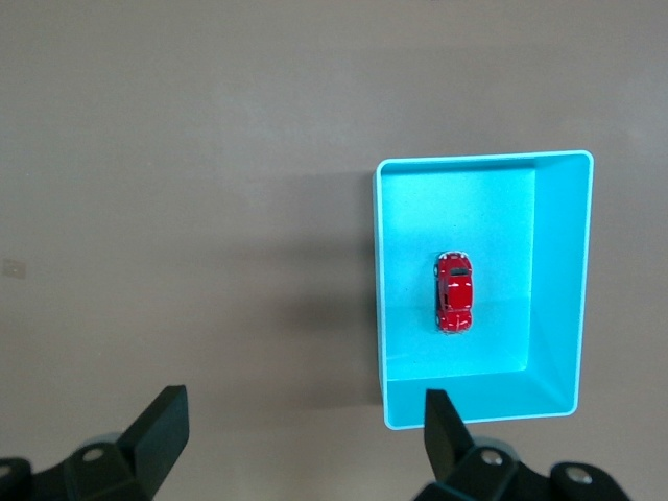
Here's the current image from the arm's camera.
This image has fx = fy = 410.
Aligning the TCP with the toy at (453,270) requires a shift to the right.
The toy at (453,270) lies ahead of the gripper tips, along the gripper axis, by 35.7cm.
